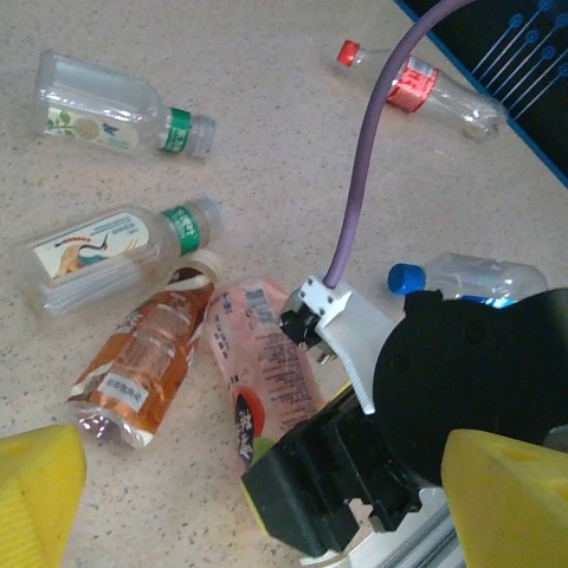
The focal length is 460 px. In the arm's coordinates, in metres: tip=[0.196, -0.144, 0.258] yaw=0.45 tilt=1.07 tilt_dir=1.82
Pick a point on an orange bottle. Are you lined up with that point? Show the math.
Orange bottle: pixel (143, 355)
Spot straight below the gripper: (129, 530)
Offset right in the image ~ -0.012 m (measured parallel to the ground, though from here the point appears right of the landing spot)
Offset up in the image ~ 0.097 m
Image right, in the arm's axes = (cos(yaw), sin(yaw)) = (cos(0.45), sin(0.45)) = (0.900, 0.435)
Image up, in the arm's axes = (-sin(yaw), cos(yaw)) = (-0.435, 0.900)
Move = offset right * image right + offset up * image up = -0.012 * (0.900, 0.435) + 0.097 * (-0.435, 0.900) = (-0.053, 0.082) m
Target = tip + move = (0.196, -0.144) + (-0.053, 0.082) = (0.143, -0.062) m
Distance to move = sqrt((-0.053)**2 + 0.082**2) = 0.098 m
Lined up (within 0.02 m)? 0.098 >= 0.02, so no
